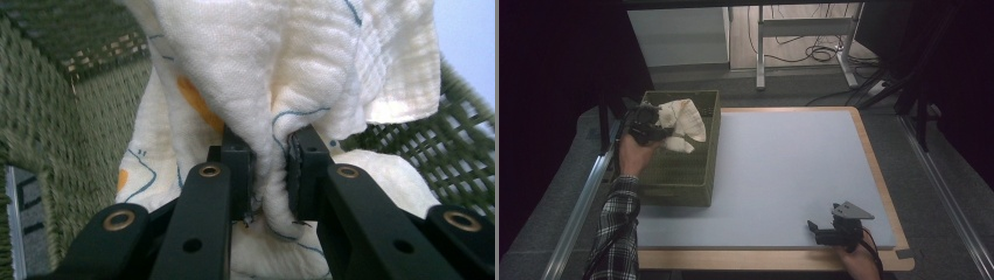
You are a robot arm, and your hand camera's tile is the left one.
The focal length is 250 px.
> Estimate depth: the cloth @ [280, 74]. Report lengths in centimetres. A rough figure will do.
The distance between the lens and the cloth @ [280, 74] is 9 centimetres.
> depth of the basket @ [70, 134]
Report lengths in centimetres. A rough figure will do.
The basket @ [70, 134] appears at a camera distance of 24 centimetres.
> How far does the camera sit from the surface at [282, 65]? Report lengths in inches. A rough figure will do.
Along the camera's viewing axis, the surface at [282, 65] is 3 inches out.
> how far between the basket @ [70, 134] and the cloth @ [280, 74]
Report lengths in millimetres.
In the real scene, the basket @ [70, 134] and the cloth @ [280, 74] are separated by 231 millimetres, point to point.
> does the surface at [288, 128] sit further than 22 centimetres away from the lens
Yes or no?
No.
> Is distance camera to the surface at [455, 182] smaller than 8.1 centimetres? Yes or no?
No.
